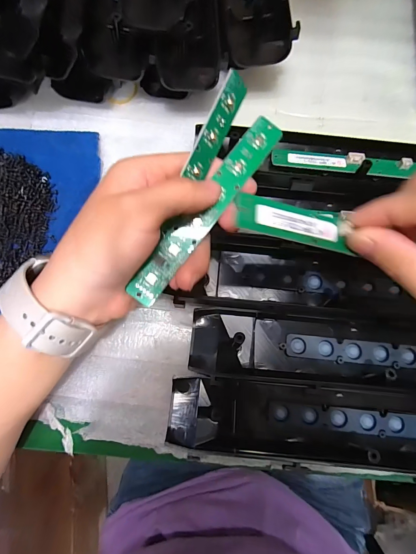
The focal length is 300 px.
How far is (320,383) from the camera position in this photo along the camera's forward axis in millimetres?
233

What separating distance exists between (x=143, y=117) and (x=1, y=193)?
13.7cm

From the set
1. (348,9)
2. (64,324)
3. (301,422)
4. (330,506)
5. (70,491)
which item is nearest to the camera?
(64,324)

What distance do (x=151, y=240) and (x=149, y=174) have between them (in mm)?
39

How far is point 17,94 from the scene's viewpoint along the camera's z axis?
25.7 centimetres

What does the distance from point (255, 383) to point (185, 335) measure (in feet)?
0.21

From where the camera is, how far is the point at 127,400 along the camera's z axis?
9.20 inches

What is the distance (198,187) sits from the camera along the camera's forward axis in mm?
164

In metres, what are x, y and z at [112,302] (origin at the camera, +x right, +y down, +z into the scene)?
(-0.054, 0.014, 0.169)

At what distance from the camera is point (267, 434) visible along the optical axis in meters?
0.23

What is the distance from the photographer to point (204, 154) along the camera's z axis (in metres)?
0.18

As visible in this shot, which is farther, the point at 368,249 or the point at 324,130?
the point at 324,130

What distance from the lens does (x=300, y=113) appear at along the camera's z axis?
0.925 feet

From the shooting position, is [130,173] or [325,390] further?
[325,390]

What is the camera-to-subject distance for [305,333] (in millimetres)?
239

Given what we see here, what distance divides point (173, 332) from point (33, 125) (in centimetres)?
22.6

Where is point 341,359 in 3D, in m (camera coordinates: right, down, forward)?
(0.104, 0.064, 0.235)

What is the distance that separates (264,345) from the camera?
0.777 feet

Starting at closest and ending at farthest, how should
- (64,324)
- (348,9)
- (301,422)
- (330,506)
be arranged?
1. (64,324)
2. (301,422)
3. (348,9)
4. (330,506)

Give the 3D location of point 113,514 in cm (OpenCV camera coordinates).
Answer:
(-11.7, 29.5, 37.5)

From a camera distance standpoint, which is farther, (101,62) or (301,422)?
(101,62)

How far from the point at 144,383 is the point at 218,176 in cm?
16.1

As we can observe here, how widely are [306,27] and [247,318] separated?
0.30 m
